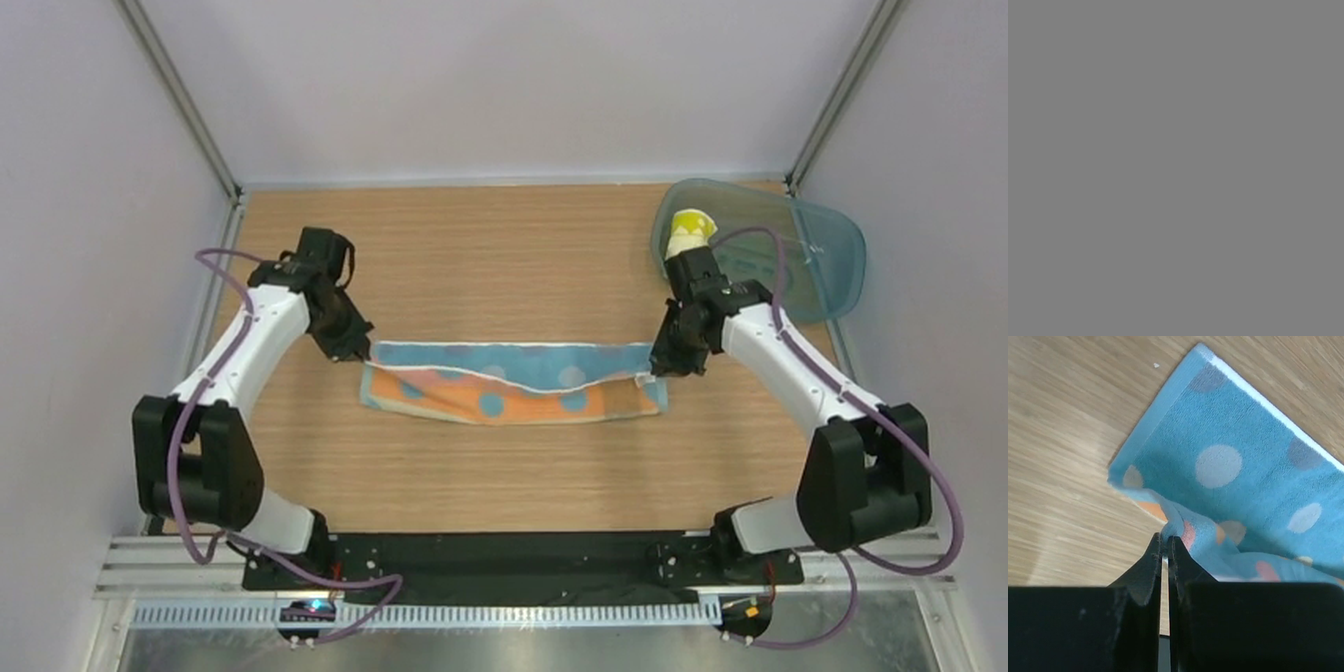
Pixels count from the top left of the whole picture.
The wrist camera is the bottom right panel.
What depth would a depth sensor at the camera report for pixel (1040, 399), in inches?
7.7 in

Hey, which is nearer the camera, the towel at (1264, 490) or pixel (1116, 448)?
pixel (1116, 448)

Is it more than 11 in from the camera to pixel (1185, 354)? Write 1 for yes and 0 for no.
0

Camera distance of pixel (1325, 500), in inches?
12.1 in

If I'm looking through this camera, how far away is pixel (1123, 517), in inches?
10.5 in

